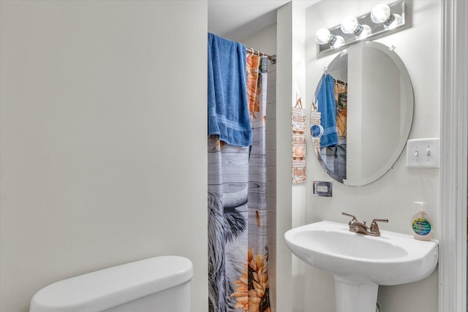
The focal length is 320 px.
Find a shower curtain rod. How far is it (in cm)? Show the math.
Location: (262, 54)
Endpoints: (246, 48), (276, 60)
Span in the image = √((276 − 246)² + (60 − 48)²) = 32 px
True span ≈ 18.4 cm
Distance = focal length × true span / span in the image = 320 × 18.4 / 32 = 184.0 cm
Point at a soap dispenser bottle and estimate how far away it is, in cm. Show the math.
Location: (422, 223)
Endpoints: (420, 202), (423, 240)
Span in the image = √((423 − 420)² + (240 − 202)²) = 38 px
True span ≈ 15.2 cm
Distance = focal length × true span / span in the image = 320 × 15.2 / 38 = 128.0 cm
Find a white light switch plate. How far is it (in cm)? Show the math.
Location: (423, 153)
Endpoints: (406, 154), (439, 151)
Span in the image = √((439 − 406)² + (154 − 151)²) = 33 px
True span ≈ 13.4 cm
Distance = focal length × true span / span in the image = 320 × 13.4 / 33 = 129.9 cm
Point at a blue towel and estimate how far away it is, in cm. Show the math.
Location: (227, 91)
Endpoints: (221, 37), (232, 144)
Span in the image = √((232 − 221)² + (144 − 37)²) = 108 px
True span ≈ 54.0 cm
Distance = focal length × true span / span in the image = 320 × 54.0 / 108 = 160.0 cm
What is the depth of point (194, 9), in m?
1.245
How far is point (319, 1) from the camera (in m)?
1.662
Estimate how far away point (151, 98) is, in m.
1.136
